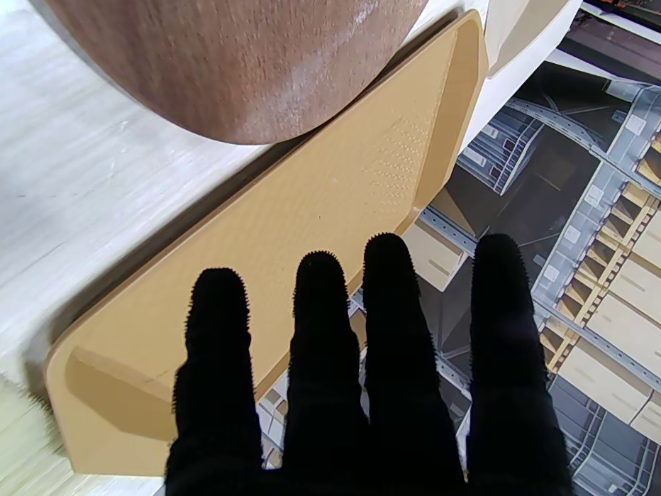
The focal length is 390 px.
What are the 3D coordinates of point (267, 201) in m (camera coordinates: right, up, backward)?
(-0.036, 0.027, -0.222)

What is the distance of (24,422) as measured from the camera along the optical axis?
0.522ft

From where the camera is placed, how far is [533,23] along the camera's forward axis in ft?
1.321

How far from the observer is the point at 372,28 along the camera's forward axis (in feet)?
0.619

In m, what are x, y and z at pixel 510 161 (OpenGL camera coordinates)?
(0.345, 0.166, -0.731)

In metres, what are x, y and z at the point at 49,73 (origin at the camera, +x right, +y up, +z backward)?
(-0.078, 0.049, -0.109)

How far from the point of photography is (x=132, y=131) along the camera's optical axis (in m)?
0.138

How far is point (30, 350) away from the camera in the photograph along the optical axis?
0.154 m

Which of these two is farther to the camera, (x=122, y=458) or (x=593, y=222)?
(x=593, y=222)

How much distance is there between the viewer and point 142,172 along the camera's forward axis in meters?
0.150

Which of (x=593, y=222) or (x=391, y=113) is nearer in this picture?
(x=391, y=113)

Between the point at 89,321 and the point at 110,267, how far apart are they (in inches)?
0.90

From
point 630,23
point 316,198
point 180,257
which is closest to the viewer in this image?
point 180,257

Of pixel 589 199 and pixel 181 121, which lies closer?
pixel 181 121

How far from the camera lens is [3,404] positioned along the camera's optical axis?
146 mm

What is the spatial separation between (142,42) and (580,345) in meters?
0.704

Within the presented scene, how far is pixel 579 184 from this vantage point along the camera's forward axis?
0.709m

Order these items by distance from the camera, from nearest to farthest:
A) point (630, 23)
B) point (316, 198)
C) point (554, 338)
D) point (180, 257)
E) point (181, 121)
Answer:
1. point (181, 121)
2. point (180, 257)
3. point (316, 198)
4. point (554, 338)
5. point (630, 23)

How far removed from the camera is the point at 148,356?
217mm

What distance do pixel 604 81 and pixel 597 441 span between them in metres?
0.707

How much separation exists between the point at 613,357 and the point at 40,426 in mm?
721

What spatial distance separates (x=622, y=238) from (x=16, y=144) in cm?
82.3

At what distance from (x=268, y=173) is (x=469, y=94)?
243mm
